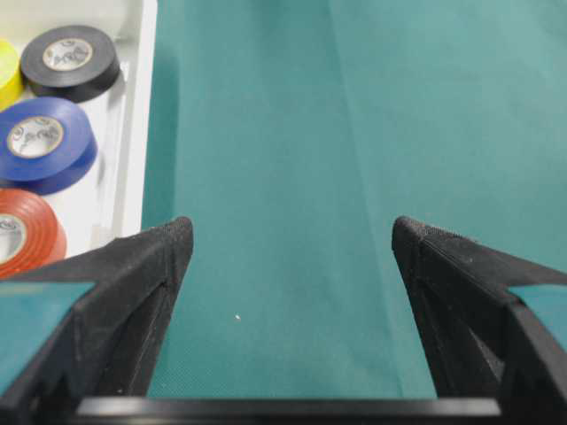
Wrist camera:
- the spot at [154, 166] camera depth: 15.7 inches
- range the spot at [154, 166] to the spot at [443, 168]: 8.0 inches
- sensor-to-spot at [443, 168] distance: 15.7 inches
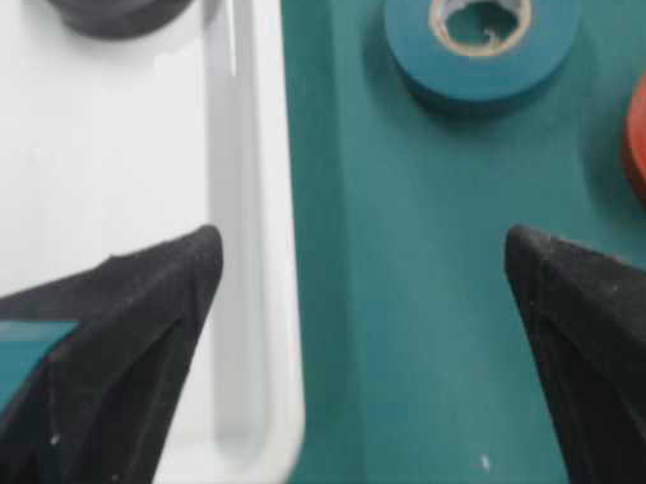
- the spot at [222, 470] camera depth: 10.2 inches
- range the spot at [436, 189] to the spot at [268, 22]: 3.4 inches
- sensor-to-spot at [26, 26] distance: 13.8 inches
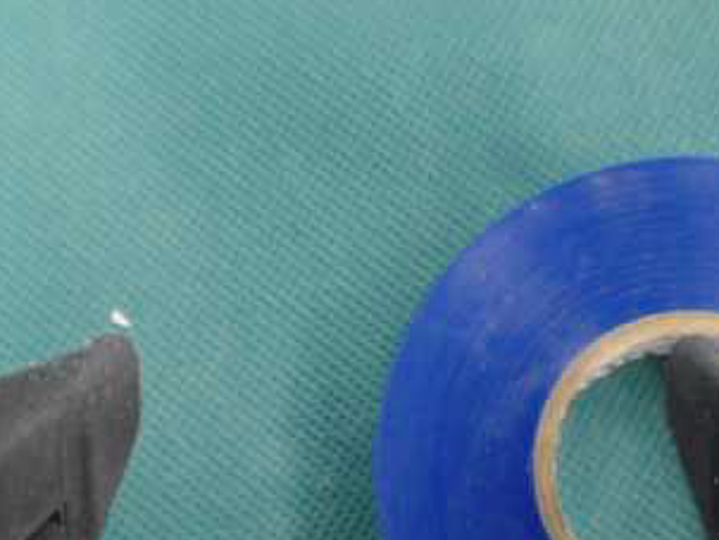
- the spot at [360, 250] camera depth: 7.9 inches
- range the spot at [534, 51] to the spot at [324, 519]: 2.7 inches
- sensor-to-spot at [479, 153] distance: 8.0 inches
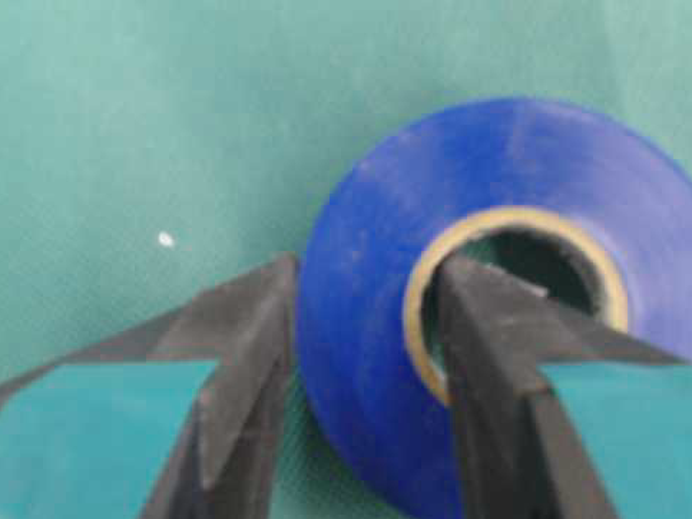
- the spot at [606, 95] camera depth: 6.7 inches
- range the spot at [214, 366] to the spot at [201, 91]: 3.5 inches
- sensor-to-spot at [321, 496] distance: 6.7 inches
